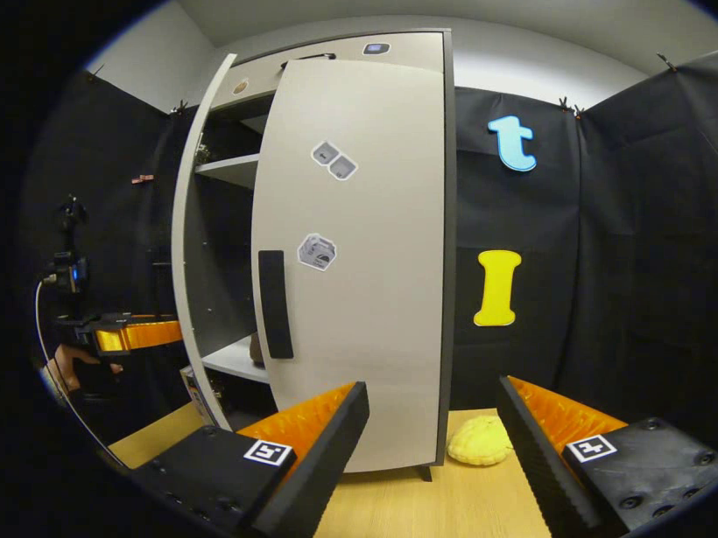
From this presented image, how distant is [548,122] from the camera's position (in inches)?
32.71

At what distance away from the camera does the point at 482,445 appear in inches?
19.41

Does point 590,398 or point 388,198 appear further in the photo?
point 590,398

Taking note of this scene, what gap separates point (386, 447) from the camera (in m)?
0.411

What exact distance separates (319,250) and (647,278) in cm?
97.0

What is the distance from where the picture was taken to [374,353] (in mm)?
381

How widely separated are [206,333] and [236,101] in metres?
0.568

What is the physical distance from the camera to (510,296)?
3.009 feet

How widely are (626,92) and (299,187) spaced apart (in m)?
1.230

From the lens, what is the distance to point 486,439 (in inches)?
19.94

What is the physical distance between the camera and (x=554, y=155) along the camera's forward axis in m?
0.837

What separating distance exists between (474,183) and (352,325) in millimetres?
809

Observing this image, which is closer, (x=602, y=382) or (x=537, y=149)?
(x=602, y=382)

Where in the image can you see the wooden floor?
(444, 514)

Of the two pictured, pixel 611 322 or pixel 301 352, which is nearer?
pixel 301 352

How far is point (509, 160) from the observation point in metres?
0.876

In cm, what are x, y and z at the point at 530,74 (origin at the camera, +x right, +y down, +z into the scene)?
(74.7, -108.8, 84.8)

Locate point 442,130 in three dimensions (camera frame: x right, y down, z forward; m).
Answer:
(0.112, -0.233, 0.354)

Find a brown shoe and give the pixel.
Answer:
(256, 350)

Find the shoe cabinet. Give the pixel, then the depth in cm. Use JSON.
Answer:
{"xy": [398, 51], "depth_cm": 37.0}
